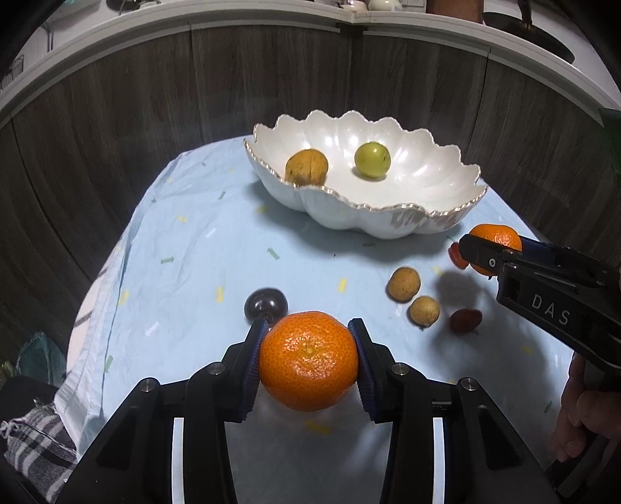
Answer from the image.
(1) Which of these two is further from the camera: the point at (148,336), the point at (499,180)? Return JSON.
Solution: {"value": "point at (499,180)"}
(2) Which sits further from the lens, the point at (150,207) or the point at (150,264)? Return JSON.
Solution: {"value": "point at (150,207)"}
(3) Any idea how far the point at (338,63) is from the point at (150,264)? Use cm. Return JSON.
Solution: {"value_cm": 67.2}
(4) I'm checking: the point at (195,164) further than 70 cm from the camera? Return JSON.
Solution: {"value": false}
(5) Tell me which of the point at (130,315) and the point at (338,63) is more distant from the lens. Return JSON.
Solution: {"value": "point at (338,63)"}
